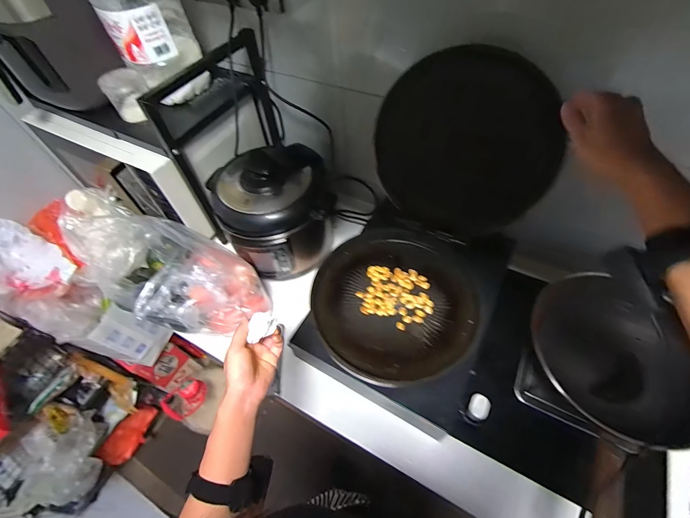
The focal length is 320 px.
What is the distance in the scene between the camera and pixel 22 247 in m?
0.828

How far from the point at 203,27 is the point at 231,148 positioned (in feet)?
0.928

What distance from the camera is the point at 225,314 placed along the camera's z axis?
28.12 inches

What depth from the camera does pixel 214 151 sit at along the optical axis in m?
0.771

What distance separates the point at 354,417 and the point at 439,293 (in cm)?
36.0

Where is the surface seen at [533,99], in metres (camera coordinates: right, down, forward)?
(0.336, -0.285, 0.573)

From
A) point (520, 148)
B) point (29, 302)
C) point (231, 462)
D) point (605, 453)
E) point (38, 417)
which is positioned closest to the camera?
point (231, 462)

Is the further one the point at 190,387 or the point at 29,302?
the point at 190,387

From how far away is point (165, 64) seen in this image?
0.721 metres

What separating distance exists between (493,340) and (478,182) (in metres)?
0.357

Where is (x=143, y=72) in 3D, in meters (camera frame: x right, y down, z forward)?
(-0.446, -0.414, 0.712)

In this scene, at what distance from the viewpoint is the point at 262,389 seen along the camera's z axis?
16.76 inches

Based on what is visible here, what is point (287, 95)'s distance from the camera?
83.4 centimetres

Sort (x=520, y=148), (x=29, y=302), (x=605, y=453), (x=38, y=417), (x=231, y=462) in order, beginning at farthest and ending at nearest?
1. (x=38, y=417)
2. (x=29, y=302)
3. (x=520, y=148)
4. (x=605, y=453)
5. (x=231, y=462)

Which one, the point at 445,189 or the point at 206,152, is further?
the point at 206,152

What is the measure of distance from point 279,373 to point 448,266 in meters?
0.441

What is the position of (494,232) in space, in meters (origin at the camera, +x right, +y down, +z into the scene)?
(0.308, -0.056, 0.663)

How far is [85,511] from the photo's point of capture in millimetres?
1158

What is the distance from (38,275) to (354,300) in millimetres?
837

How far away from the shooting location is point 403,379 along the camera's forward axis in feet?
1.874

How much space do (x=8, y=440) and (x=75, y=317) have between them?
1.630ft

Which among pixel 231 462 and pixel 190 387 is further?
pixel 190 387

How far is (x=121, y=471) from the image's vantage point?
4.058 ft
